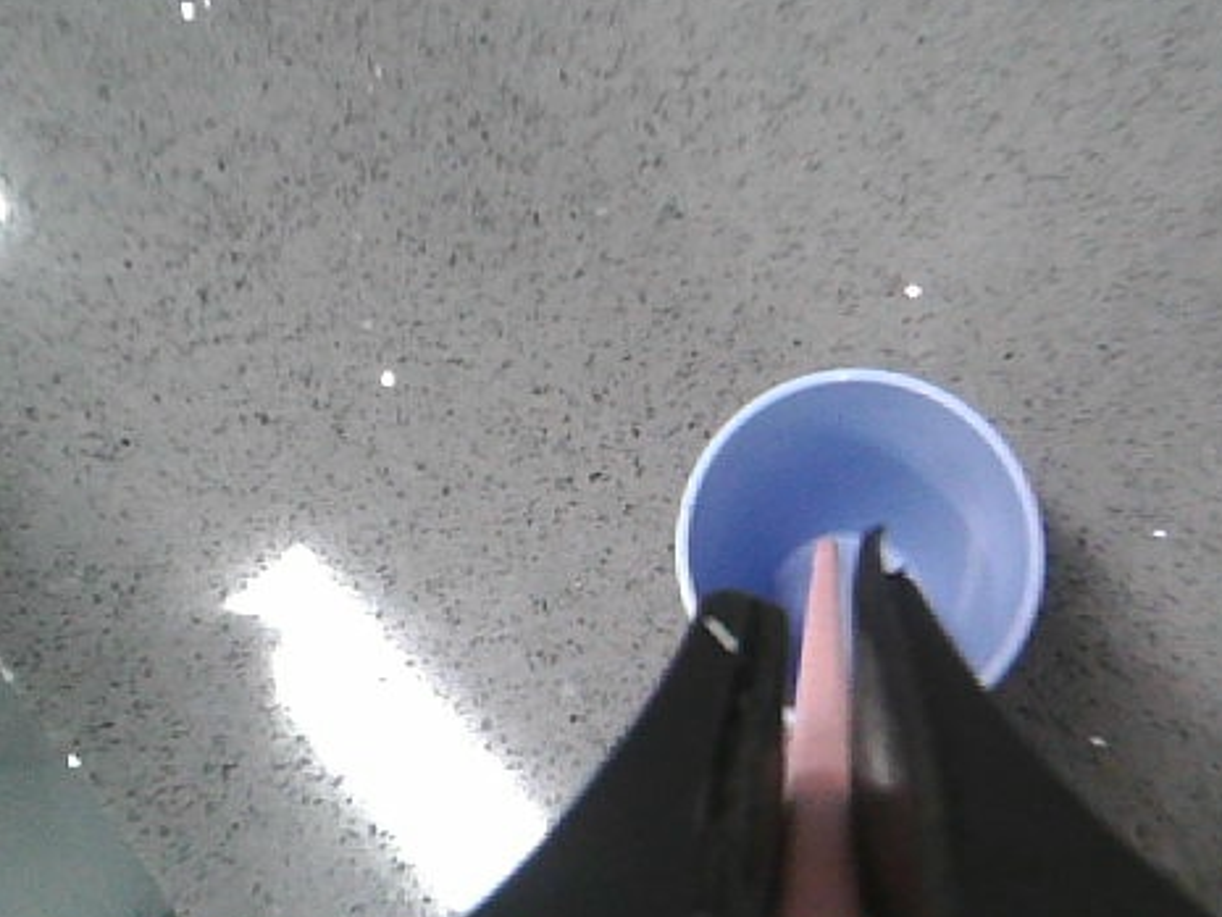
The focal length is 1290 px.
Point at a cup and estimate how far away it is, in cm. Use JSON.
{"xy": [844, 453], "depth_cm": 32.7}
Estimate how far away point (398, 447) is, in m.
0.395
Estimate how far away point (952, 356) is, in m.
0.405
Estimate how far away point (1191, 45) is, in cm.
44.7
